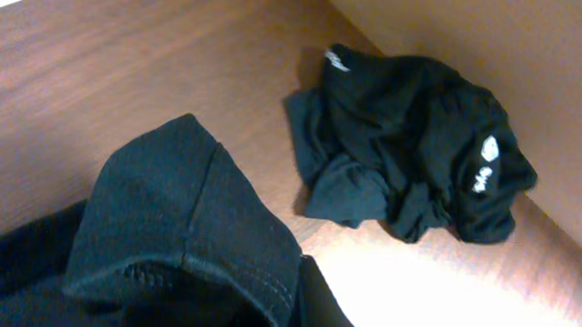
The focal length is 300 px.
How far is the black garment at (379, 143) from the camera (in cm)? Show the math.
Physical span: about 27.5 cm
Endpoints: (292, 131), (530, 166)
Apparent span = sqrt((530 - 292)^2 + (166 - 131)^2) = 241 px
Distance from the camera = focal length * physical span / apparent span = 300 * 27.5 / 241 = 34.2 cm
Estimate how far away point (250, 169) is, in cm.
33.1
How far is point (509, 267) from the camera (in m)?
0.364
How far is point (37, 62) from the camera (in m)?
0.319
